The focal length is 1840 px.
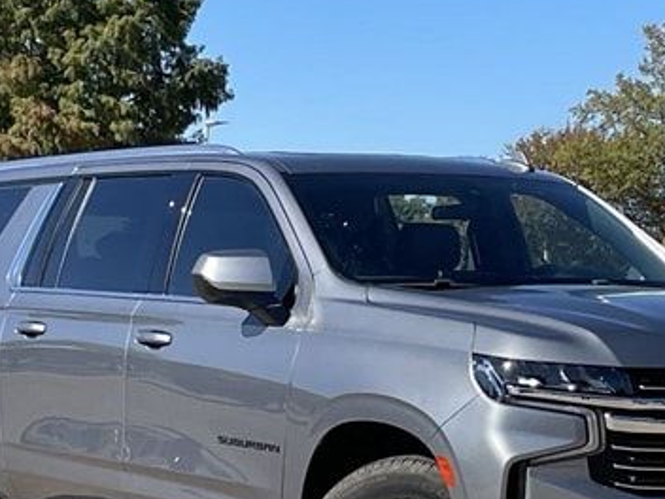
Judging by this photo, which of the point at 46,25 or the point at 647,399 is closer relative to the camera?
the point at 647,399

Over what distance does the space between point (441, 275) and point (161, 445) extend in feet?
4.15

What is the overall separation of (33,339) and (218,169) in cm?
117

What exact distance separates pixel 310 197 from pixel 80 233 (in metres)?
1.41

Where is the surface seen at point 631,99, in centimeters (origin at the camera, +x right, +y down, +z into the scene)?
(786, -395, 4809)

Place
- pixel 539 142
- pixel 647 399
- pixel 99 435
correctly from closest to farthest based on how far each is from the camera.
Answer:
1. pixel 647 399
2. pixel 99 435
3. pixel 539 142

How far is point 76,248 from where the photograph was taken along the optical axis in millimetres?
7975

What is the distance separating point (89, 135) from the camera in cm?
4311

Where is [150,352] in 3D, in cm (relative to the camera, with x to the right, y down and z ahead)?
(-71, 40, 715)

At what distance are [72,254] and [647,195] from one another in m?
42.4

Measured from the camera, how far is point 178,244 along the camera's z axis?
24.3ft

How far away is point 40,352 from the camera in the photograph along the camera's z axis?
779 cm

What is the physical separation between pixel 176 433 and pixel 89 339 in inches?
29.3

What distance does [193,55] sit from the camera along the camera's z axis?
46.0 metres

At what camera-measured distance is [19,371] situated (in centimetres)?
791

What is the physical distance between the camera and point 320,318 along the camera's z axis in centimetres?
652

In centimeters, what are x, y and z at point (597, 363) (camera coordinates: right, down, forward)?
(82, 35, 566)

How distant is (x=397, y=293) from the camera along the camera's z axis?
6.38m

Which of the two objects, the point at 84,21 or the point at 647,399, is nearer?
the point at 647,399

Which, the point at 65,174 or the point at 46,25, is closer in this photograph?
the point at 65,174

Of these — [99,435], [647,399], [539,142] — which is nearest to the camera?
[647,399]

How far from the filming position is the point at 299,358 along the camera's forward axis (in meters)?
6.50

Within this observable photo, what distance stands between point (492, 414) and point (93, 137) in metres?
38.2
